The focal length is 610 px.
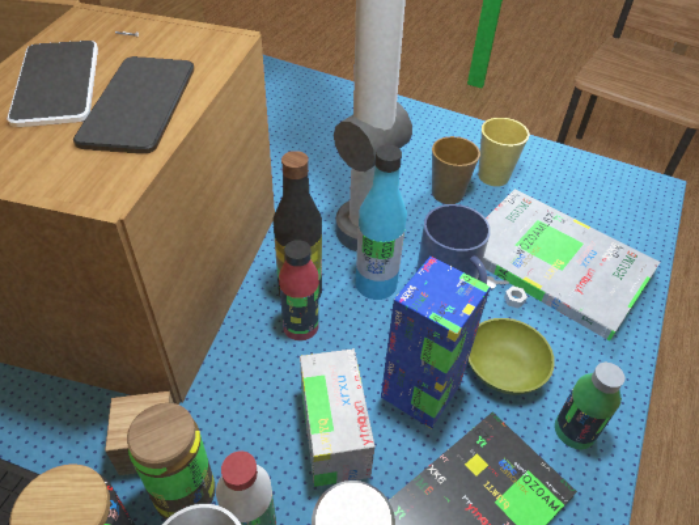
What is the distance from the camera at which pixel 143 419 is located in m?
0.56

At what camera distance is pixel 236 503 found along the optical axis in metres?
0.54

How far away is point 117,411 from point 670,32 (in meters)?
2.25

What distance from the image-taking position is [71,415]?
2.360ft

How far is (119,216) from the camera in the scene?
51.4 centimetres

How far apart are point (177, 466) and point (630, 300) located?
622 millimetres

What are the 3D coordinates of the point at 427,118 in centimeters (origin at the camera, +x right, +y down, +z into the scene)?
(14.8, -27.3, 114.9)

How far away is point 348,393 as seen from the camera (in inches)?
26.14

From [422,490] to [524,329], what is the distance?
0.25 metres

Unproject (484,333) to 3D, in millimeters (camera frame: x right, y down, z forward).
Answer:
(177, 92, 796)

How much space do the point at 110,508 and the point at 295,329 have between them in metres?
0.30

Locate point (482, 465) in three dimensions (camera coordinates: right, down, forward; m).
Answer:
(0.147, 0.224, 0.680)

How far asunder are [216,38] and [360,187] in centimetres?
26.4

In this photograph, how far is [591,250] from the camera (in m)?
0.90

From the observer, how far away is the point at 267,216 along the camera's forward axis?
0.92 metres

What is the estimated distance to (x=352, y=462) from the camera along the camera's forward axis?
64.3 cm

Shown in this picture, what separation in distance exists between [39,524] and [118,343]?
18.9 centimetres

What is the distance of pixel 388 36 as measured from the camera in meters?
0.68
